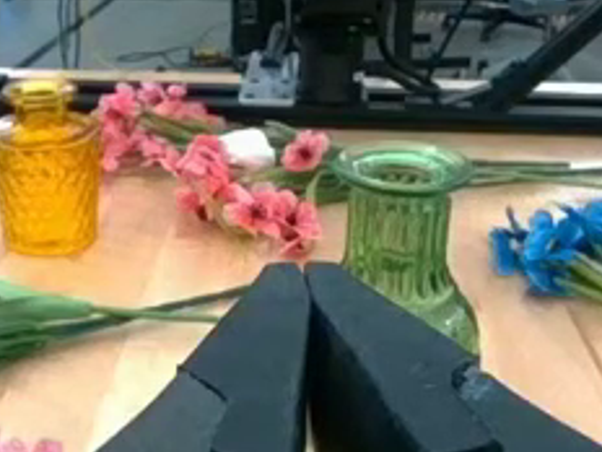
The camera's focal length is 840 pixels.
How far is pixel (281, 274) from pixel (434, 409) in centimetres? 3.6
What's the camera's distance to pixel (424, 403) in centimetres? 7.1
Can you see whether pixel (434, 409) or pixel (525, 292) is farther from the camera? pixel (525, 292)
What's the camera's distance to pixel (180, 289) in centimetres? 49.1
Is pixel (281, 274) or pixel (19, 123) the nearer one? pixel (281, 274)
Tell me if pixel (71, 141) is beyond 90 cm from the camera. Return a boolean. False
